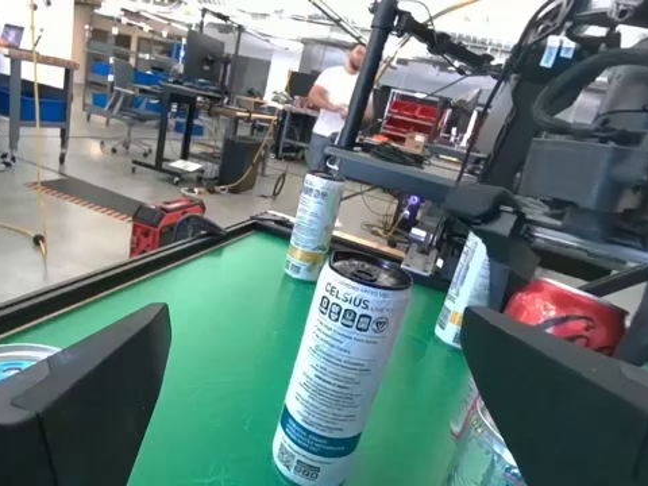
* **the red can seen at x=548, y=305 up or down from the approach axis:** down
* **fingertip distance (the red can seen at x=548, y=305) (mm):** 200
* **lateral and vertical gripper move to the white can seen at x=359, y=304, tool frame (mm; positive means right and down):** [35, 58]
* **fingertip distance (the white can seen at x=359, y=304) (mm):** 140
